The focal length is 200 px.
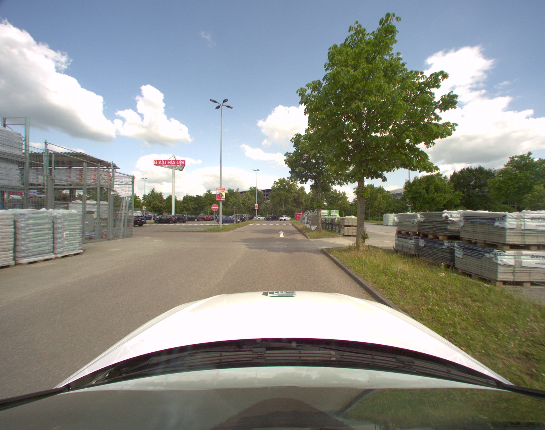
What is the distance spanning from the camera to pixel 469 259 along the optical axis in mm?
4319

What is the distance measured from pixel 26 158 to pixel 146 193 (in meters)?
30.9

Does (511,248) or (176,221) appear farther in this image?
(176,221)

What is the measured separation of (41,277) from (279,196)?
7073cm

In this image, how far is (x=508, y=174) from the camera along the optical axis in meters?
41.2

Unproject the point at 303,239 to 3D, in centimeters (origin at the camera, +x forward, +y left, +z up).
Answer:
(1230, -191, -144)

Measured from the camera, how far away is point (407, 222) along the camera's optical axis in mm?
6583

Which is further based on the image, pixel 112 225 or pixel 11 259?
pixel 112 225

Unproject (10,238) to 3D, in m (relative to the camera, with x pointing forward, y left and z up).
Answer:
(5.92, 7.38, -0.65)

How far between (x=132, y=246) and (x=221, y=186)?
36.6 feet

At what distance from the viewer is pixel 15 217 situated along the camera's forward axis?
6000mm

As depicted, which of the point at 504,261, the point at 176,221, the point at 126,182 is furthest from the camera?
the point at 176,221

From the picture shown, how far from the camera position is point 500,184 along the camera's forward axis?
140 feet

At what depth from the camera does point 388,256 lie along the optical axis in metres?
5.78

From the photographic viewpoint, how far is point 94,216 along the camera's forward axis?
36.6 ft

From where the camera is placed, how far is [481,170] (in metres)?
62.8

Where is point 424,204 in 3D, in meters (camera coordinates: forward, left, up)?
(28.19, -21.37, 1.40)

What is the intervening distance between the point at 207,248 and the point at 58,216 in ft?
16.6

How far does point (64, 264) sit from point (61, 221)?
1.81 m

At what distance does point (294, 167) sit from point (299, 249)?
6.84 metres

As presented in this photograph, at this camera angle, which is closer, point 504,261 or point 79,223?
point 504,261

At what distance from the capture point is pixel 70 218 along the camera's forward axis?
7.37 metres

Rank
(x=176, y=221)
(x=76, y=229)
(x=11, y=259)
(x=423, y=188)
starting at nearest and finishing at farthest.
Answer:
1. (x=11, y=259)
2. (x=76, y=229)
3. (x=423, y=188)
4. (x=176, y=221)
